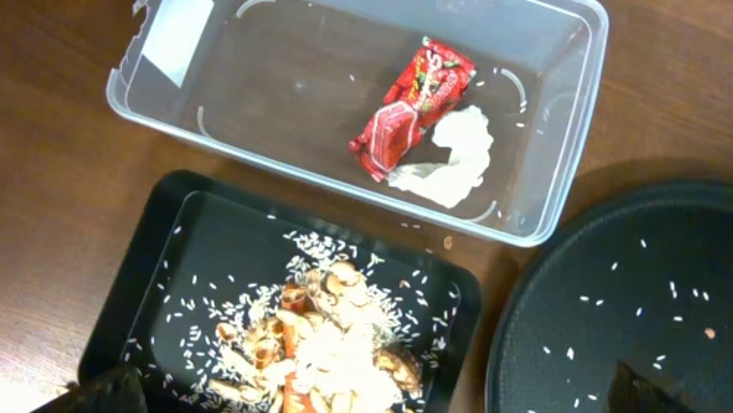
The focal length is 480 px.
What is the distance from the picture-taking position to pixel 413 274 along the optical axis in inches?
15.67

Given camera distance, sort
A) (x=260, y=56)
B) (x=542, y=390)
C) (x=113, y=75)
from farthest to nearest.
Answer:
(x=260, y=56) → (x=542, y=390) → (x=113, y=75)

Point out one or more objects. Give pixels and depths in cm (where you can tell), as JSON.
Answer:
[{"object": "red wrapper", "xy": [412, 99], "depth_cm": 41.2}, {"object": "black tray", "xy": [143, 307], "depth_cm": 39.5}, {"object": "clear tub", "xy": [553, 116]}]

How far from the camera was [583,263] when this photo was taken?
0.398 meters

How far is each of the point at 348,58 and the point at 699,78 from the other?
0.324 meters

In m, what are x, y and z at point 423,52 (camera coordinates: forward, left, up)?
(0.416, -0.050, 0.133)

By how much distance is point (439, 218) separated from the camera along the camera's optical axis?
31.4 cm

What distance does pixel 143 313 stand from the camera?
395mm

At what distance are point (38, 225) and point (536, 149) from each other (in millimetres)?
424

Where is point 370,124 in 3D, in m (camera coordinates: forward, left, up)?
(0.406, -0.004, 0.069)

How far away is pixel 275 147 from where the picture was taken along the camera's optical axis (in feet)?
1.373

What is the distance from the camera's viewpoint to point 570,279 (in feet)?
1.300

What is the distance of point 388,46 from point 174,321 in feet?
0.984

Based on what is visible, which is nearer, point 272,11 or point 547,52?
point 547,52

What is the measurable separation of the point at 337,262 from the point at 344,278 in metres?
0.015

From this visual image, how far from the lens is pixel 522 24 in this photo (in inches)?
14.65

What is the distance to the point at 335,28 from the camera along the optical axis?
0.435 meters
